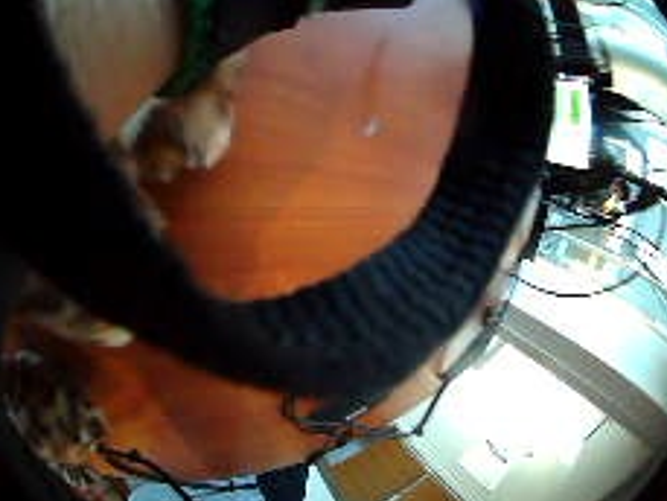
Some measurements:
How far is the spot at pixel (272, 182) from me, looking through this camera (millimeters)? ~104 millimeters.
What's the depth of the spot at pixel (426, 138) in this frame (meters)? ~0.143 meters.
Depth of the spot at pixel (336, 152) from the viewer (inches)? ~4.5 inches.
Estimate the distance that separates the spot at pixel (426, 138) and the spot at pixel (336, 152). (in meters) ~0.079 meters.
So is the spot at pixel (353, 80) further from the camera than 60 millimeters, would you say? Yes.
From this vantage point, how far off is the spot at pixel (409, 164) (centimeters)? ~14.3 centimeters.
